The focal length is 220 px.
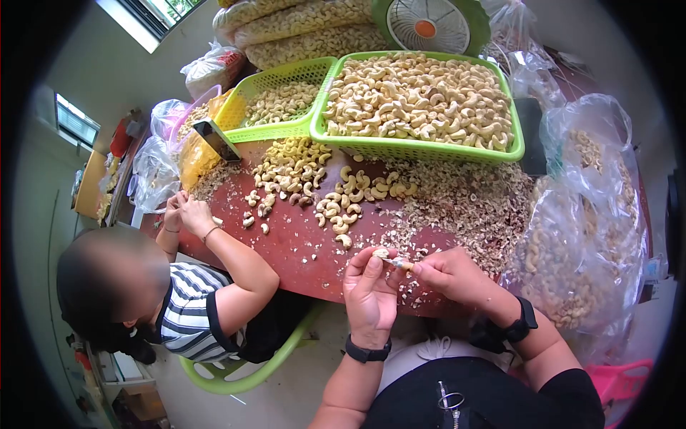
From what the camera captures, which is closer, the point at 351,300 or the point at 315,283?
the point at 351,300

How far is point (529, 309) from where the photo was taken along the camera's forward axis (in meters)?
0.207

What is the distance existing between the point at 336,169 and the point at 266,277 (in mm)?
240

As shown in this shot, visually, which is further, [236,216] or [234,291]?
[236,216]

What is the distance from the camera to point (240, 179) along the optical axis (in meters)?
0.482

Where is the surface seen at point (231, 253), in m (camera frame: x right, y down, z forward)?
(-0.195, 0.046, 0.325)

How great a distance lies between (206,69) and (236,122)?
37.5 cm

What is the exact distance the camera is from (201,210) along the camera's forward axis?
13.39 inches

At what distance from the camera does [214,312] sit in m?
0.284

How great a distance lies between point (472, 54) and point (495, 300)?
1.547ft

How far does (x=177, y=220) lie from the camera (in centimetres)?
39.8

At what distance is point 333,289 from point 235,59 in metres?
0.878

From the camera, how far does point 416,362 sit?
0.322 meters

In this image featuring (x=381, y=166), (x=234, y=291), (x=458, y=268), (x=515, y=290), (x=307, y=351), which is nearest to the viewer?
(x=458, y=268)

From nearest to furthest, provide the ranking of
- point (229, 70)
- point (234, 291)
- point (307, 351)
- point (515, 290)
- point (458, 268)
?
1. point (458, 268)
2. point (515, 290)
3. point (234, 291)
4. point (229, 70)
5. point (307, 351)

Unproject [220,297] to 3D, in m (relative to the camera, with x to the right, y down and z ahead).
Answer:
(-0.210, 0.118, 0.301)

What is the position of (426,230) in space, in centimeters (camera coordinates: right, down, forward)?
(12.3, 0.9, 33.7)

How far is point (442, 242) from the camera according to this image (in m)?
0.326

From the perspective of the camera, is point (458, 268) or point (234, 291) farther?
point (234, 291)

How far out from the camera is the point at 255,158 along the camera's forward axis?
48.8 centimetres

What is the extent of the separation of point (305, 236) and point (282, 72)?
1.516 feet

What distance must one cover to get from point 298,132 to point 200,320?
401 mm

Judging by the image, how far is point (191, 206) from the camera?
33.5cm
